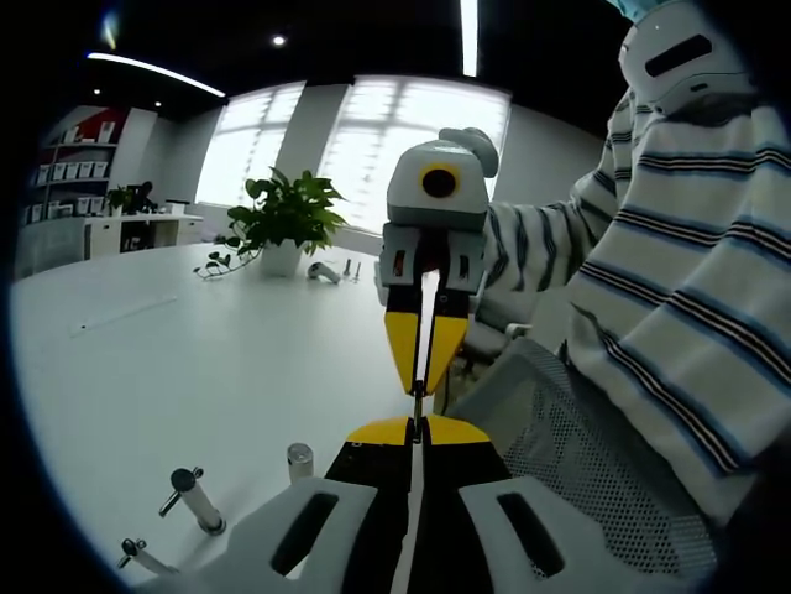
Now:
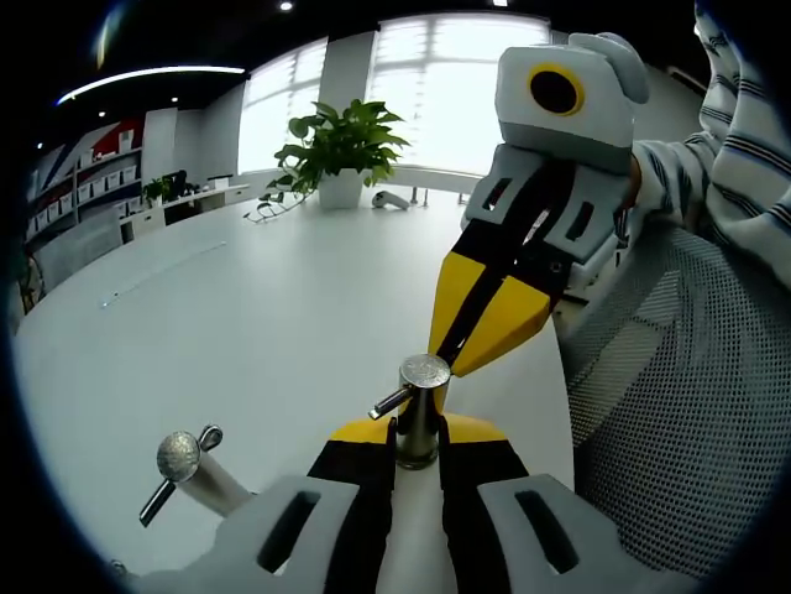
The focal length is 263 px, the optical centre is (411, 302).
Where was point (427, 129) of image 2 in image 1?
[375, 192]
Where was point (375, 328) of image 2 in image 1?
[290, 407]
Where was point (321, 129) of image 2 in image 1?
[273, 196]
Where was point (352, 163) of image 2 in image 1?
[294, 236]
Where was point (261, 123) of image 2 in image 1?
[226, 154]
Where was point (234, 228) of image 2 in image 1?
[184, 281]
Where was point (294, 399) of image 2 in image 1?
[234, 452]
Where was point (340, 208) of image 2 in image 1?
[279, 275]
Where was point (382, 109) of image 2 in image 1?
[328, 186]
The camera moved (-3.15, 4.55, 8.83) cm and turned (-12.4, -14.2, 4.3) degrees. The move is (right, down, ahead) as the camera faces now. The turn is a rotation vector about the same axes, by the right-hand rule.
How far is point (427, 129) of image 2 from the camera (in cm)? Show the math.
Same point in image 1: (375, 192)
Lens distortion: too large to triangulate
Estimated depth: about 201.6 cm
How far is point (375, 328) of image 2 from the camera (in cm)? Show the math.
Same point in image 1: (290, 407)
Lens distortion: too large to triangulate
Estimated depth: about 22.8 cm
